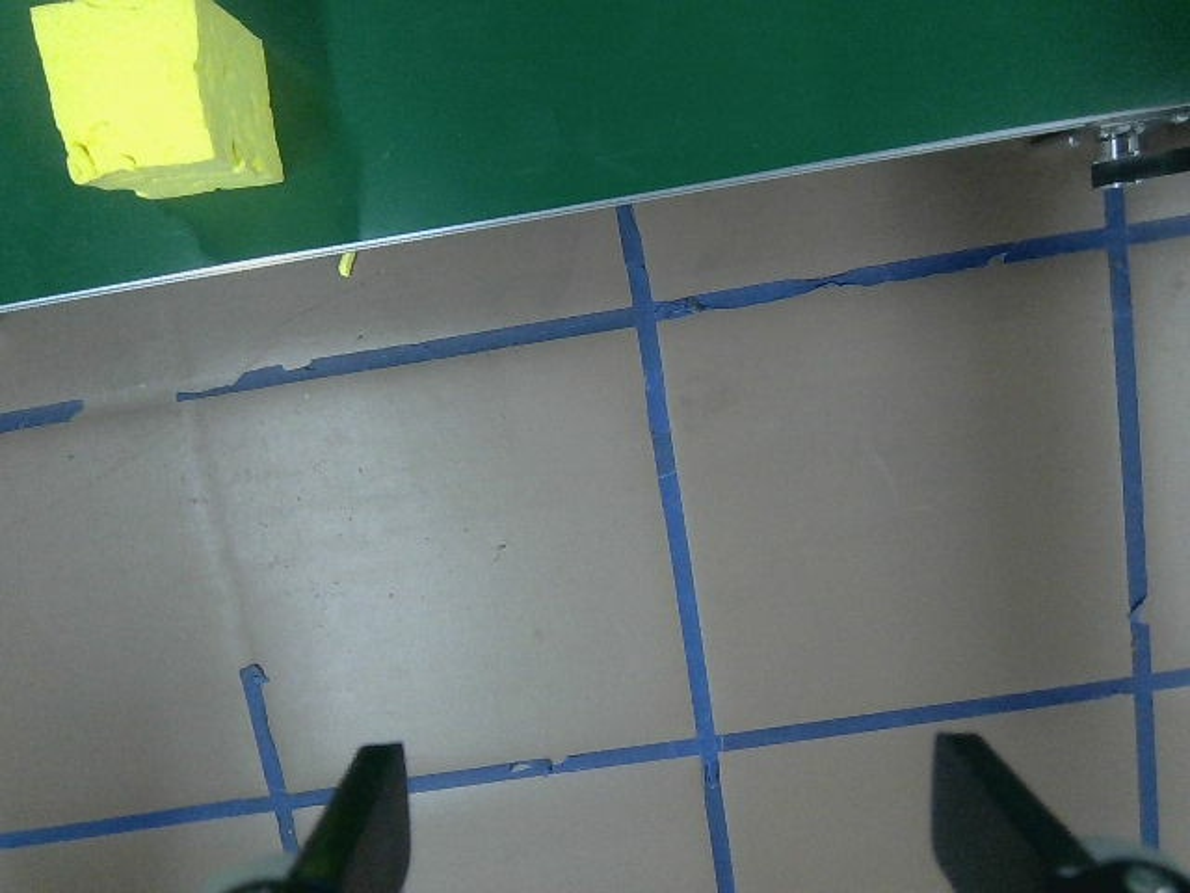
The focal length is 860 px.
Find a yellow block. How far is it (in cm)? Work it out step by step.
Location: (158, 82)
Edges: (52, 109), (266, 78)
Size in pixels = √((266 − 52)² + (109 − 78)²) = 216 px
Actual size ≈ 7.9 cm
Distance from the camera = focal length × actual size ÷ size in pixels = 860 × 7.9 ÷ 216 = 31.5 cm
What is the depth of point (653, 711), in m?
0.483
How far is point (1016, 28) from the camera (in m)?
0.354
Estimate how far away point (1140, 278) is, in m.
0.437
